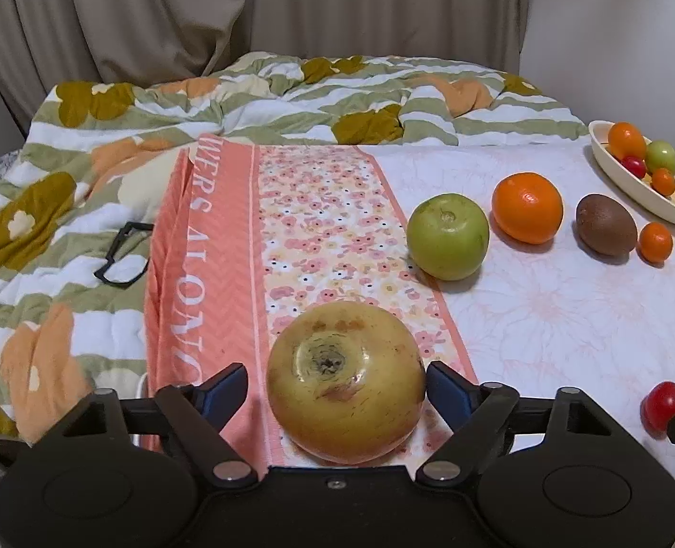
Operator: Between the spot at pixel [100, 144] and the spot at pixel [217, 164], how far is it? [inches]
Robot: roughly 24.2 inches
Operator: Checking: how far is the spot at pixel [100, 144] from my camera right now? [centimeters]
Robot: About 68.0 centimeters.
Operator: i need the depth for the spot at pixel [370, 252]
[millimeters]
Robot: About 242 millimeters from the camera.
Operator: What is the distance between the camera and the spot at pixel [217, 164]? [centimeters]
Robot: Maybe 32.4 centimeters.
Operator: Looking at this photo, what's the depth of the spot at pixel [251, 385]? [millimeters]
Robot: Somewhere near 180 millimeters.
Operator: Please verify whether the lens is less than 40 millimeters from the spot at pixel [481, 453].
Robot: No
